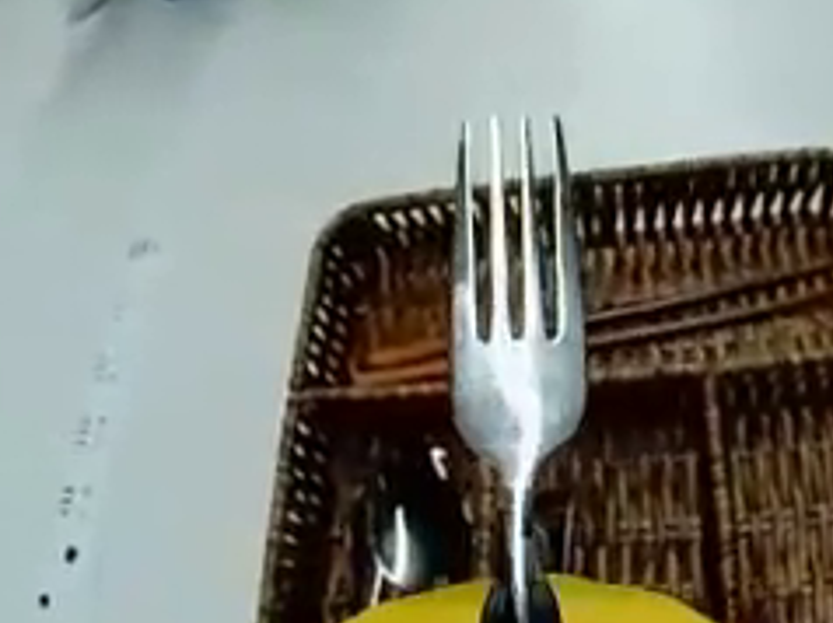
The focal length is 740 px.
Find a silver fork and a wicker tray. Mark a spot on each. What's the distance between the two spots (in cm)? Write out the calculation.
Silver fork: pixel (516, 369), depth: about 13.4 cm
Wicker tray: pixel (757, 474), depth: about 27.4 cm
Offset across the image: about 12.1 cm
Depth offset = 27.4 - 13.4 = 14.0 cm
Total distance = sqrt(offset across the image^2 + depth offset^2) = sqrt(12.1^2 + 14.0^2) = 18.5 cm
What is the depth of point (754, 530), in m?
0.262
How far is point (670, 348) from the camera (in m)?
0.316
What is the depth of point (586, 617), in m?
0.094
